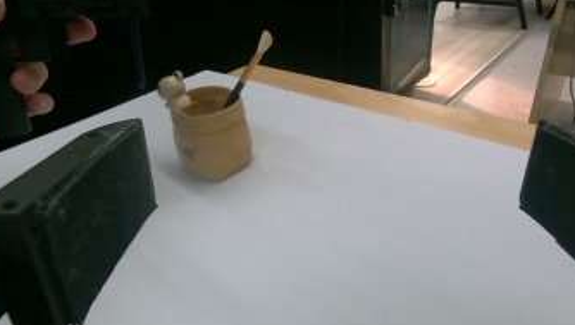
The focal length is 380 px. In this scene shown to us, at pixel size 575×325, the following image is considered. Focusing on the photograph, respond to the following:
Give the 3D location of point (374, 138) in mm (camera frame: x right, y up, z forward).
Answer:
(100, 28, 423)

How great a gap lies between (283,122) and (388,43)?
129.2 cm

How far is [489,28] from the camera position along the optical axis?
2.925 metres

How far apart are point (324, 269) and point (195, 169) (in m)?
0.176

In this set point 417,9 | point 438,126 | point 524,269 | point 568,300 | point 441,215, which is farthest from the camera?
point 417,9

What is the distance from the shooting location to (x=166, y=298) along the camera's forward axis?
0.917ft

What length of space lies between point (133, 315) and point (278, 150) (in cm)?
21.9

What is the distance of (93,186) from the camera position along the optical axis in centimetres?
7.1

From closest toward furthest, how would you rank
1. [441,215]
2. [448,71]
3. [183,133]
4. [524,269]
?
[524,269]
[441,215]
[183,133]
[448,71]

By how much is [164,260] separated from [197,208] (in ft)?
0.203

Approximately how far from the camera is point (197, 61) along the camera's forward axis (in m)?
1.422

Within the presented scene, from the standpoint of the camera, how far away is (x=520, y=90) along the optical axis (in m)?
1.960

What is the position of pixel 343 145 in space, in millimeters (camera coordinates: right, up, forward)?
(63, 20, 418)

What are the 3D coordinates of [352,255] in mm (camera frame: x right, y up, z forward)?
(50, -71, 287)

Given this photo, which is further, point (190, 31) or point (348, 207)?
point (190, 31)

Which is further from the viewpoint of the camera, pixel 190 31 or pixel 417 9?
pixel 417 9

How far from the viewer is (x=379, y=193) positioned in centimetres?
34.3

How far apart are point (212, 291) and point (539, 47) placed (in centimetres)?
298.4

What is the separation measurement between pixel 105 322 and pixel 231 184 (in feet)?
0.519

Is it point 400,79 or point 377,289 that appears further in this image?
point 400,79

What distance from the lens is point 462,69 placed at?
2288 mm

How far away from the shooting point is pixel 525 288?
0.793ft

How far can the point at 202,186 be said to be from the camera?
388 millimetres
